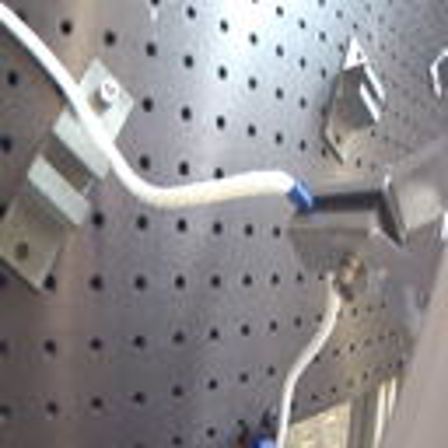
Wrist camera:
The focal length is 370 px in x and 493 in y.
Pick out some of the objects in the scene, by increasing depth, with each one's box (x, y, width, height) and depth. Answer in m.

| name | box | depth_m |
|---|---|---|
| gray metal bracket | [0, 60, 133, 230] | 0.141 |
| gray metal bracket | [326, 38, 59, 123] | 0.269 |

